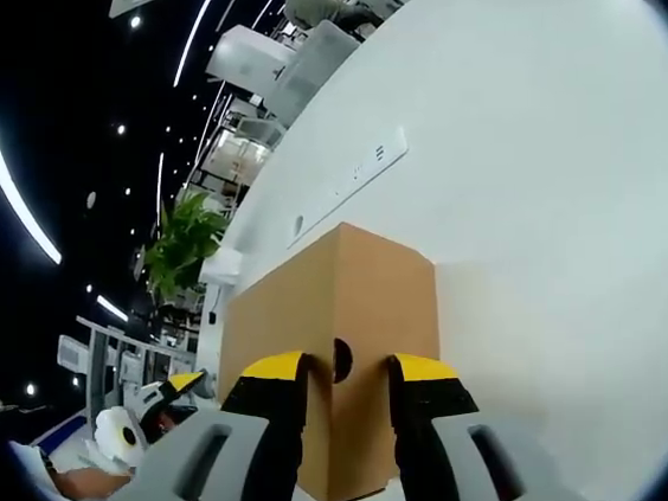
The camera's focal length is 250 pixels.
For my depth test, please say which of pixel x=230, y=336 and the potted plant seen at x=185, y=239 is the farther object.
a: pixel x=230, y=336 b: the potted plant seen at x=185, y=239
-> b
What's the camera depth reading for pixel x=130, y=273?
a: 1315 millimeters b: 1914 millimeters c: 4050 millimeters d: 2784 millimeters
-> c
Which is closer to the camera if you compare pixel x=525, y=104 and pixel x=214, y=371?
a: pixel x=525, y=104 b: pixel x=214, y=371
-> a
